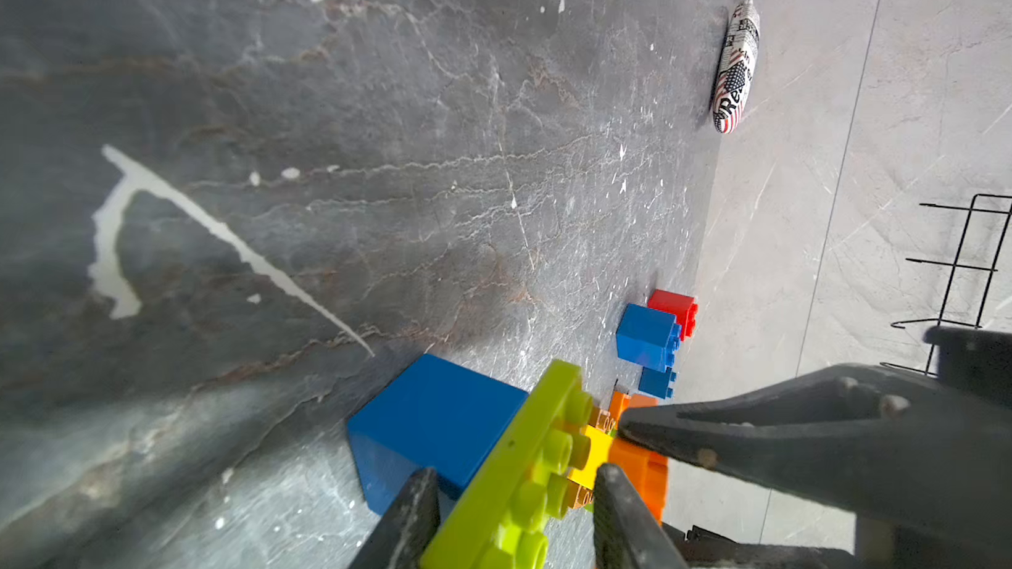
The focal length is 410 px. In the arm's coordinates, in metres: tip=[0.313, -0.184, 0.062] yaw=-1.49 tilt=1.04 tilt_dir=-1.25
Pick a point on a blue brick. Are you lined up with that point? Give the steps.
Blue brick: at (437, 419)
Going straight down, the gripper lands at: (515, 494)
Offset right in the picture: about 0.004 m
Offset up in the picture: about 0.008 m
Picture right, in the arm's axes = (cos(yaw), sin(yaw)) = (cos(-1.49), sin(-1.49)) = (0.081, -0.997)
Picture up, in the arm's axes = (-sin(yaw), cos(yaw)) = (0.997, 0.081)
Move = offset right * picture right + offset up * picture up = 0.004 * (0.081, -0.997) + 0.008 * (0.997, 0.081) = (0.008, -0.003) m
New position = tip + move = (0.313, -0.184) + (0.008, -0.003) = (0.321, -0.187) m
Length of the move = sqrt(0.008^2 + (-0.003)^2) = 0.009 m
Lined up (within 0.02 m)? 0.009 < 0.02, so yes
